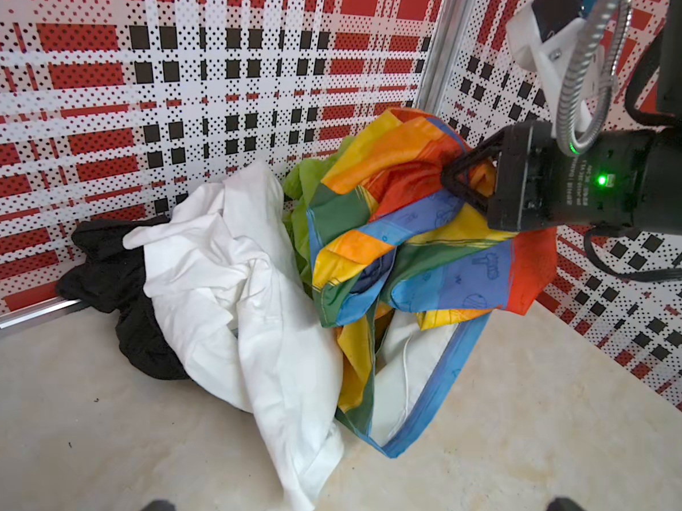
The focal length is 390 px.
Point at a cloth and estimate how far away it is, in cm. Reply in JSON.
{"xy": [246, 335], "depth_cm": 35.1}
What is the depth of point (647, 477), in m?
0.498
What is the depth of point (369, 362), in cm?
37.8
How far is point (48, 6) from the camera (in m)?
0.350
